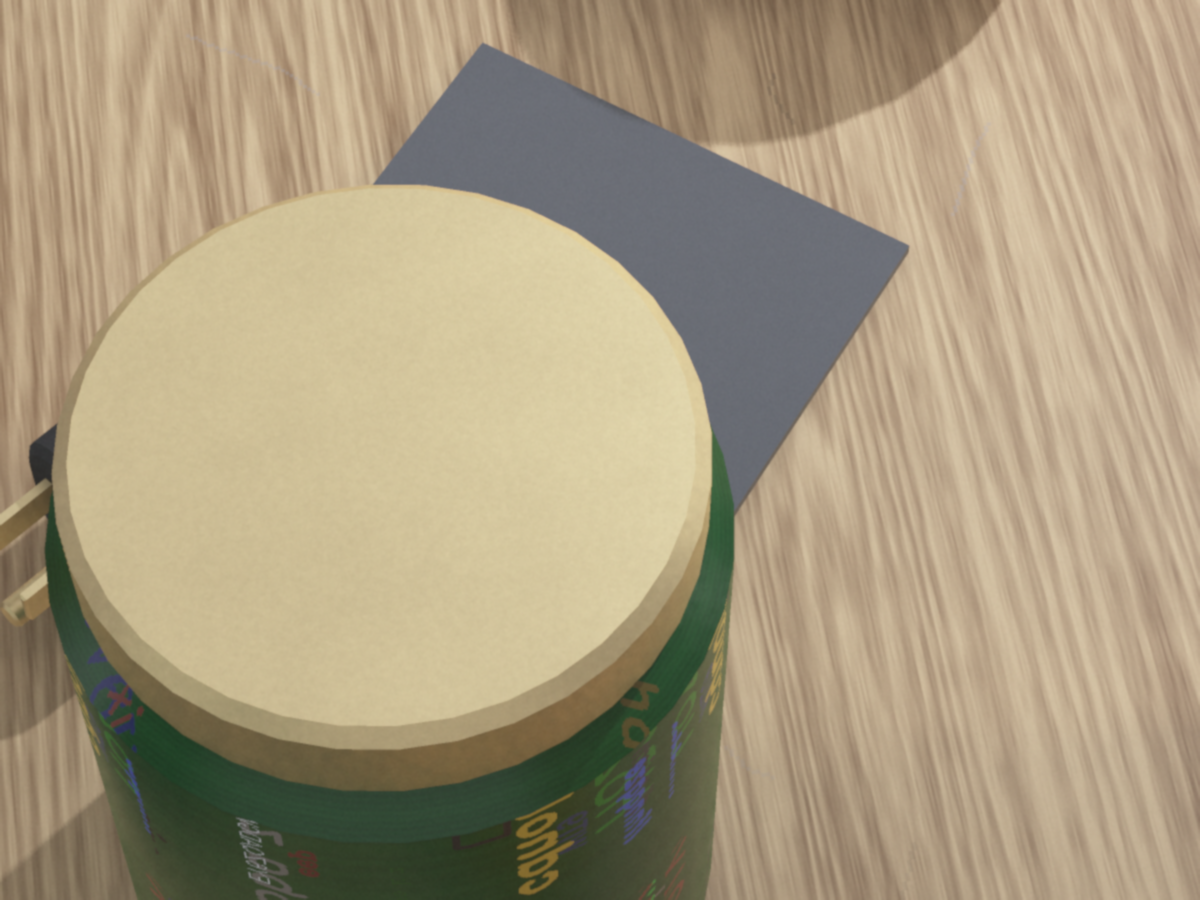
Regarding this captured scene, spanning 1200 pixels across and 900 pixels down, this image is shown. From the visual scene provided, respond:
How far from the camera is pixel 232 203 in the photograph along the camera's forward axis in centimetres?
55.7

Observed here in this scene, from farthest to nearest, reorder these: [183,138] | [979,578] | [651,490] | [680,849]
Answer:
[183,138] → [979,578] → [680,849] → [651,490]

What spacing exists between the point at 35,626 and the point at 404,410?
0.464ft

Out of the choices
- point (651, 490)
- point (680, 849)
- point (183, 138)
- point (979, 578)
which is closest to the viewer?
point (651, 490)

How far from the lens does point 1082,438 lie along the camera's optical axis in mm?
533

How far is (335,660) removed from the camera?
37.6cm

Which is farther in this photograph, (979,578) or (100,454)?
(979,578)

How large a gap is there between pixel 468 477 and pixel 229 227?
4.7cm

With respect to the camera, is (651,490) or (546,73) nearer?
(651,490)

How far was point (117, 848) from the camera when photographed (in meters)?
0.495

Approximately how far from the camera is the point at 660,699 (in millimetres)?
394

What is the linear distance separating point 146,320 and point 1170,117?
0.230 metres

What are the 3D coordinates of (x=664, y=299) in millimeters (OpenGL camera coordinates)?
(11, 25, -544)

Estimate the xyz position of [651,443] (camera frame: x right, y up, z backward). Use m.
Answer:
(0.006, 0.001, -0.391)

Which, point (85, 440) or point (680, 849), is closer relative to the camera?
point (85, 440)

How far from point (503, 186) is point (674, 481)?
0.176 metres

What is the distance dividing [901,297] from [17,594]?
0.154 meters

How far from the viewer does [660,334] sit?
399mm

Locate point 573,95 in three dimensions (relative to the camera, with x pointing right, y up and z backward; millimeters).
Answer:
(-5, 61, -566)

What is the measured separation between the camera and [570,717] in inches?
15.00

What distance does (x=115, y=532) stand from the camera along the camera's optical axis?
1.262 feet

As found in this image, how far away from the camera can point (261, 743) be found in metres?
0.376
